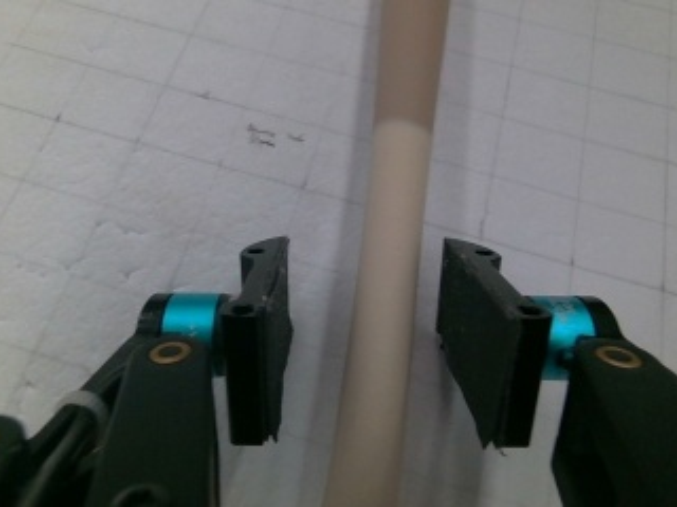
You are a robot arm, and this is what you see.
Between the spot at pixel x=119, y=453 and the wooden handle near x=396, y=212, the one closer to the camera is the spot at pixel x=119, y=453.
